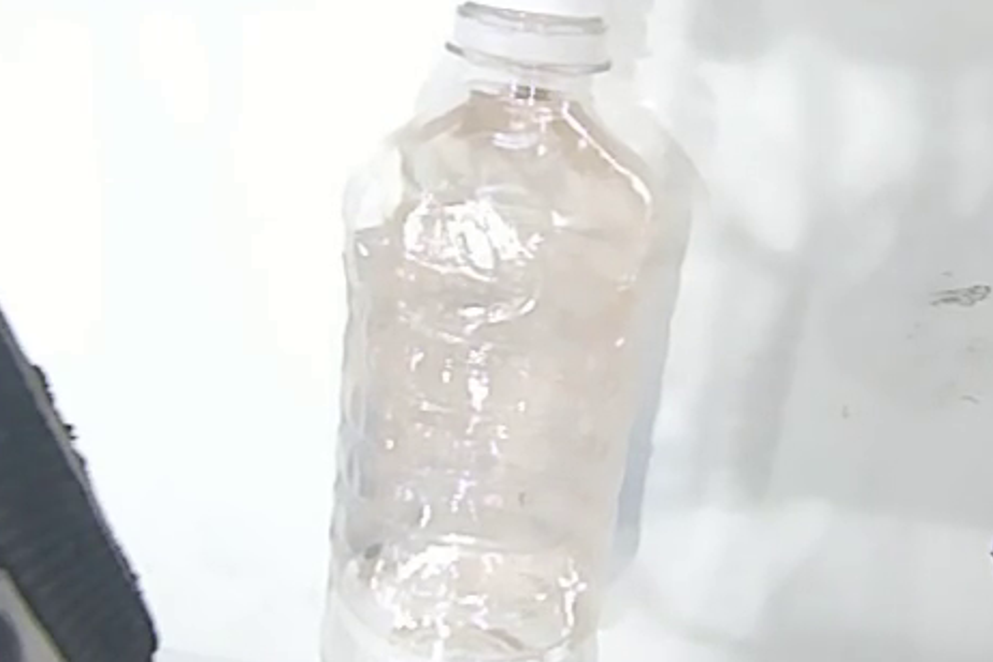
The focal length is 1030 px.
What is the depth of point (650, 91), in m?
0.226
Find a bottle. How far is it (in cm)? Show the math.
Position in the image: (506, 222)
Opposite edges: (347, 347), (635, 363)
Size in the image = sqrt((635 - 347)**2 + (363 - 347)**2) = 288 px
Physical size ~ 5.7 cm
Depth = focal length * physical size / size in the image = 1030 * 5.7 / 288 = 20.4 cm
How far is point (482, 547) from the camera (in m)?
0.215
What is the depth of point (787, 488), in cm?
26.4
